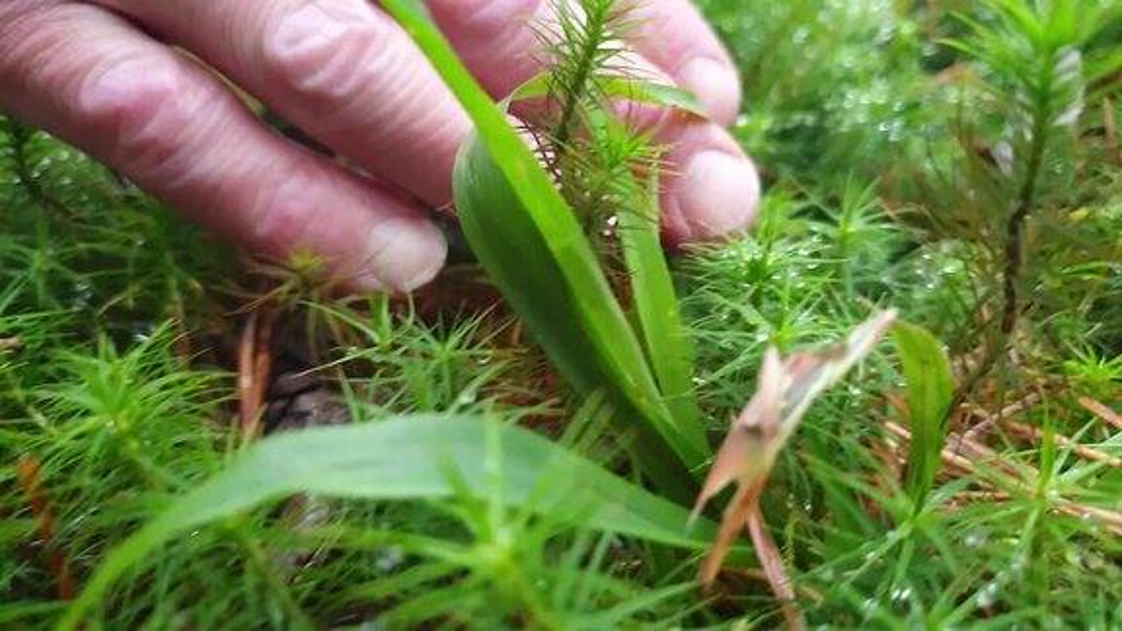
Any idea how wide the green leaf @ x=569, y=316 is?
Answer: 0.013 m
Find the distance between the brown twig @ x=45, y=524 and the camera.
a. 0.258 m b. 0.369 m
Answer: a
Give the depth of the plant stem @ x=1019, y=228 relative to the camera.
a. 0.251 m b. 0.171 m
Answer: a
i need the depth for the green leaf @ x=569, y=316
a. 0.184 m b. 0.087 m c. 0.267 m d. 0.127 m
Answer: c
